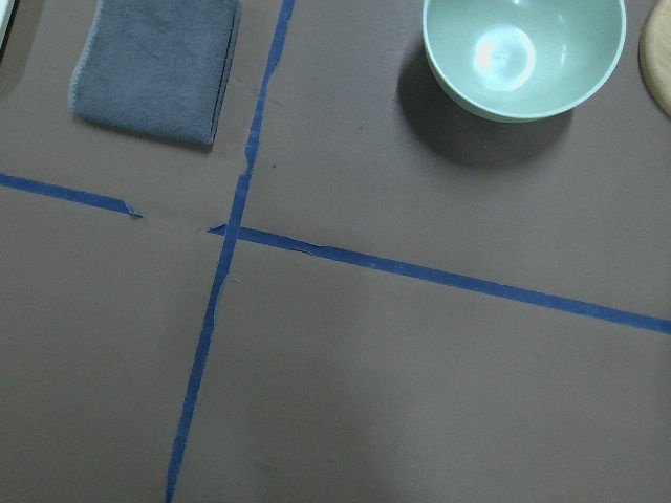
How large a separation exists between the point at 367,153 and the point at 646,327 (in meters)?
0.25

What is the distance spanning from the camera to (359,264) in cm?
37.5

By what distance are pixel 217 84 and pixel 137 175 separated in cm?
9.6

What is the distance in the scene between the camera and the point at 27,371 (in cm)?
38.0

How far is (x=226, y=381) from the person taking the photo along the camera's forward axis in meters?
0.37

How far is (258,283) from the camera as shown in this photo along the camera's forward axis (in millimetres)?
377

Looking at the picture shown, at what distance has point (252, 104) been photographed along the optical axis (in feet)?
1.26

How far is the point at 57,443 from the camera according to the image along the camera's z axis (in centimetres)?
37.6

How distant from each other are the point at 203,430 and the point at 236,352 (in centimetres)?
6.4

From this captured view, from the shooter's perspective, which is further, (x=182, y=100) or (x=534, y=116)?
(x=182, y=100)

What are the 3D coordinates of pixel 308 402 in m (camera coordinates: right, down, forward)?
(-0.021, 0.117, 0.370)

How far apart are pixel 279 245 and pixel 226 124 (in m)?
0.11

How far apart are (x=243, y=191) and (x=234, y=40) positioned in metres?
0.12

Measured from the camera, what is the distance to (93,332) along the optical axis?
0.38 m

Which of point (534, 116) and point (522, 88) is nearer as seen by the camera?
point (534, 116)

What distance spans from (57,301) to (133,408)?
104mm

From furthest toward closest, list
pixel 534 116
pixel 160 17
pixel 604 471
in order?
pixel 160 17, pixel 604 471, pixel 534 116

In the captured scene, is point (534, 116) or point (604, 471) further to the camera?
point (604, 471)

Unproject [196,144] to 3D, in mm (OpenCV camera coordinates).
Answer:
(-111, -84, 385)

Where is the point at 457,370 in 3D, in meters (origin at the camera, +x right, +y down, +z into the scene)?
(0.091, 0.091, 0.367)

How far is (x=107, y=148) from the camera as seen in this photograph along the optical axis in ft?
1.27

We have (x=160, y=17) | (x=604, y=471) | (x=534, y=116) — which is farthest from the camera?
(x=160, y=17)

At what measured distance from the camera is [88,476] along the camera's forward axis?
1.227ft
